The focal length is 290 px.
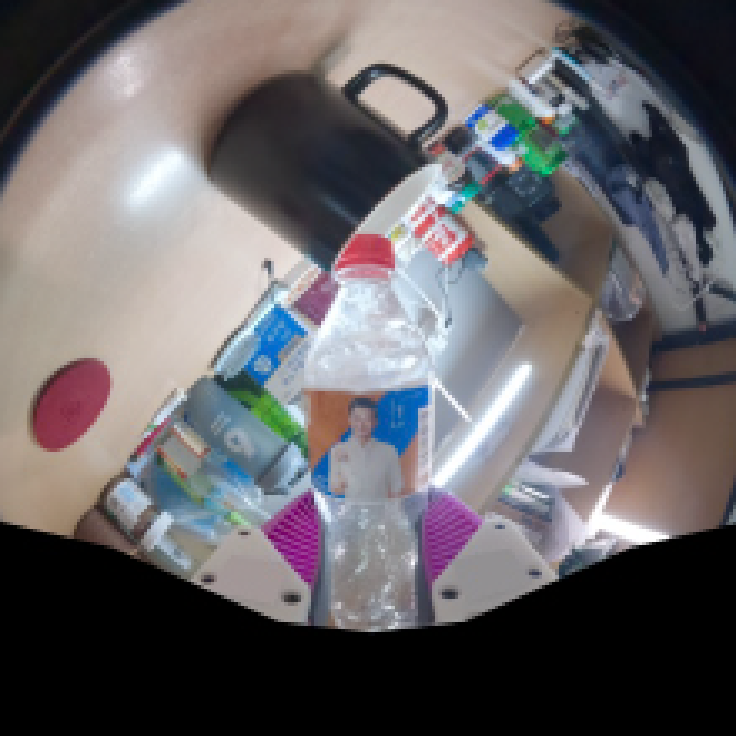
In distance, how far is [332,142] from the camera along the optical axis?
0.305 feet

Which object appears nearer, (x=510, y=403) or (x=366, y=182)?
(x=366, y=182)

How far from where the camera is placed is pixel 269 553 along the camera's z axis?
77 mm

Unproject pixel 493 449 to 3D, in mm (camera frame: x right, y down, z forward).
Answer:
(227, 149, 482)

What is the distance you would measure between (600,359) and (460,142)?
1.491 feet

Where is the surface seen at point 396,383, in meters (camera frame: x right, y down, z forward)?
(0.009, 0.005, 0.095)

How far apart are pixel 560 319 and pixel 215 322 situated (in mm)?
696

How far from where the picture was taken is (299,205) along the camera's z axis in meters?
0.109

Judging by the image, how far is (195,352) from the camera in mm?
324

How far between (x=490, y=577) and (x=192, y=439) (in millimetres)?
450

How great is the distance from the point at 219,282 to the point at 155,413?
0.713ft

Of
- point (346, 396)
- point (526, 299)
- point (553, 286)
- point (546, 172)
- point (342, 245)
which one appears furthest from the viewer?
point (526, 299)

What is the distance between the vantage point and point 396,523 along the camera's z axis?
9.8 centimetres

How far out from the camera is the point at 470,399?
2.687 feet

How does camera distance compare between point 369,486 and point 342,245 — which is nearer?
point 369,486

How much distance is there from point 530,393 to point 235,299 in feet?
1.738

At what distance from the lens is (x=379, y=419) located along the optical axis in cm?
9.4

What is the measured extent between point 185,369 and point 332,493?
0.327 metres

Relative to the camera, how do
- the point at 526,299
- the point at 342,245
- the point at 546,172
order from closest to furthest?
the point at 342,245
the point at 546,172
the point at 526,299

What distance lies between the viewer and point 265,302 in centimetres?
40.1

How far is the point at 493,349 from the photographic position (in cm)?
83.6

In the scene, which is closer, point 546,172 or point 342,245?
point 342,245

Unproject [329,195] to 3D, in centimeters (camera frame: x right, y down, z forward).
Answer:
(-1.6, -6.9, 10.2)
